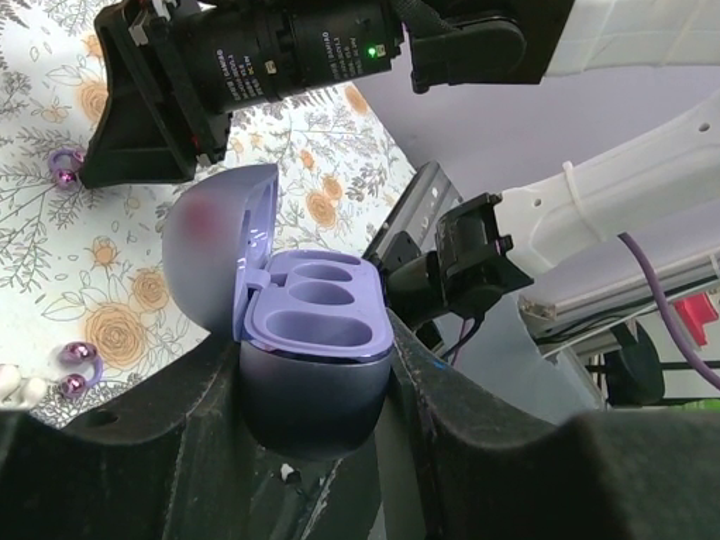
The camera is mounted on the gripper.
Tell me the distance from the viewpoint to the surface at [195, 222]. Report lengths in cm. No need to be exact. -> It's roughly 9 cm from the lens.
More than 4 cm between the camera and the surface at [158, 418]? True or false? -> True.
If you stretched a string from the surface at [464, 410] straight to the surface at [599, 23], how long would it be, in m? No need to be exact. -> Looks like 0.27 m.
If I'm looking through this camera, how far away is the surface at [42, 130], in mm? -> Around 338 mm.
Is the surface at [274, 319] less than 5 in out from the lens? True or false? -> True.
